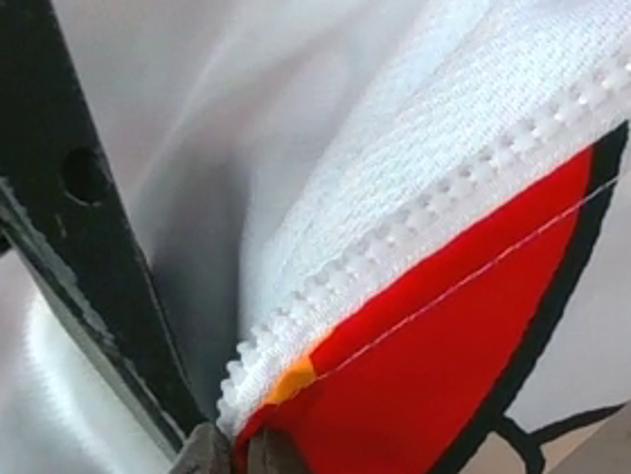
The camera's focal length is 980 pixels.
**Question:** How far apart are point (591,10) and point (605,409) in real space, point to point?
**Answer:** 2.4 in

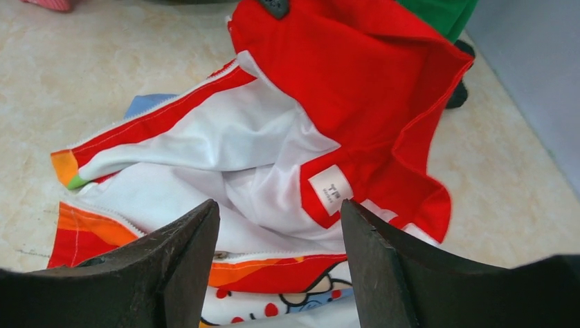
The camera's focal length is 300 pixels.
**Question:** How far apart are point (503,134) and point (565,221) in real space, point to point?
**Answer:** 5.2 in

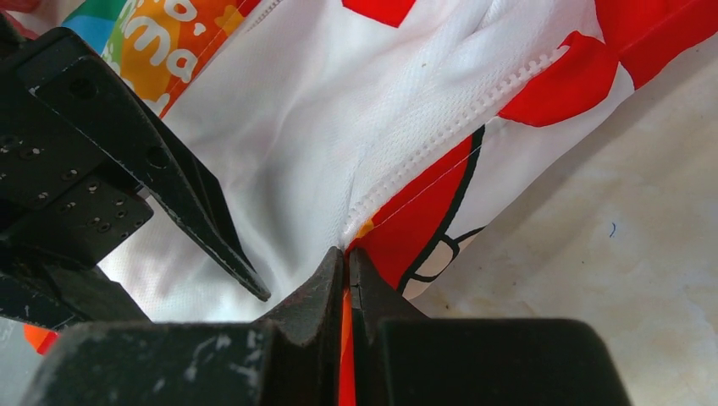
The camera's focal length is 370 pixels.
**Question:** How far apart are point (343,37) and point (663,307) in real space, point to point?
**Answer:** 8.5 in

